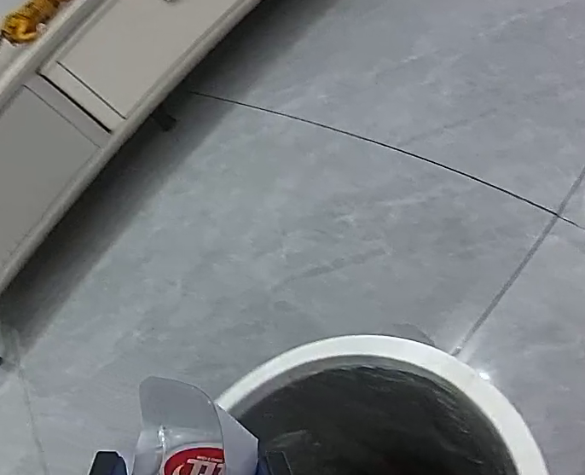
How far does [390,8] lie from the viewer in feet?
3.364

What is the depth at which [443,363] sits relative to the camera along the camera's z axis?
0.255 metres

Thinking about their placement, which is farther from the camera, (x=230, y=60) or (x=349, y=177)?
(x=230, y=60)

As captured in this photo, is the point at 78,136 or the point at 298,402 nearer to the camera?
the point at 298,402

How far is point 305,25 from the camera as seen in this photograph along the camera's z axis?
1180mm

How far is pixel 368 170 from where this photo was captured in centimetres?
76.5

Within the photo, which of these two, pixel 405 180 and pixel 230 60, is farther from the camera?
pixel 230 60

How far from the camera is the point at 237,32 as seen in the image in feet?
4.458

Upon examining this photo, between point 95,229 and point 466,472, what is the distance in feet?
3.318

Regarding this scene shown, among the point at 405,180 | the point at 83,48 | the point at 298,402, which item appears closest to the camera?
the point at 298,402

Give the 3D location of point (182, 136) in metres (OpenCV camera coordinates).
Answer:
(-0.241, -0.235, 1.166)

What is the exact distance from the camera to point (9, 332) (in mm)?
1122

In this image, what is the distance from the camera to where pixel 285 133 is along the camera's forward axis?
3.091ft

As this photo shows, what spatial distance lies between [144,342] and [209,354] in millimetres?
152

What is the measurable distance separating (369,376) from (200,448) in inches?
8.03

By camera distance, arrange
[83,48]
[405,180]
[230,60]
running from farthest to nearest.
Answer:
[230,60] → [83,48] → [405,180]

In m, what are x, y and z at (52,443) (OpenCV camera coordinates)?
(-0.407, 0.348, 0.780)

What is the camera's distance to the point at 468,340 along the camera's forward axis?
0.527 metres

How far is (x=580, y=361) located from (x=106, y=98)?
0.970 metres

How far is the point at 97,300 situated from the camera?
0.963 metres

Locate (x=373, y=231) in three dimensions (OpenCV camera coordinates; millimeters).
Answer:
(108, -10, 692)

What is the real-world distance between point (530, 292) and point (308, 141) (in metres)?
0.482

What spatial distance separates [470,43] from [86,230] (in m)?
0.915
